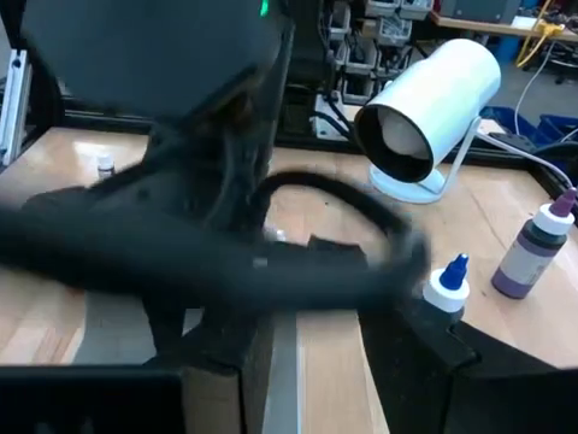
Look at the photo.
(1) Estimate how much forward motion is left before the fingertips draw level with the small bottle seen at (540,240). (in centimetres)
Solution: Roughly 21 cm
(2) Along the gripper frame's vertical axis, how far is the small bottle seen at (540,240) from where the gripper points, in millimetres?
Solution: Down by 81 mm
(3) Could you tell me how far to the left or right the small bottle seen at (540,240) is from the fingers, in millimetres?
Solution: Right by 216 mm
